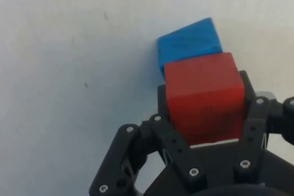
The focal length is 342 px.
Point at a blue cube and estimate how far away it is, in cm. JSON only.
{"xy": [187, 41], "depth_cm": 27.1}
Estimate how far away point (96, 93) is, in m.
0.33
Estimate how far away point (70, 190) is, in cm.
42.1
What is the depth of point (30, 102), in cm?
33.6
